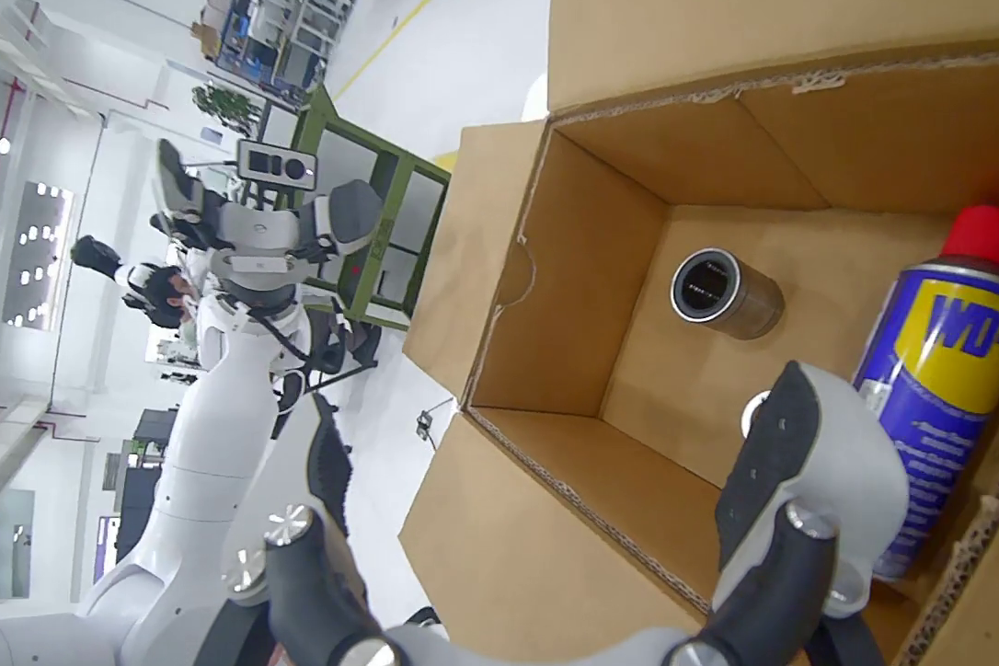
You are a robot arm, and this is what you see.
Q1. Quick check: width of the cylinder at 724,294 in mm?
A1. 47

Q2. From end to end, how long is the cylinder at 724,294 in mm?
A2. 86

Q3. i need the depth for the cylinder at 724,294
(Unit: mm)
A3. 283

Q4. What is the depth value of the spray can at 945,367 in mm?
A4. 193

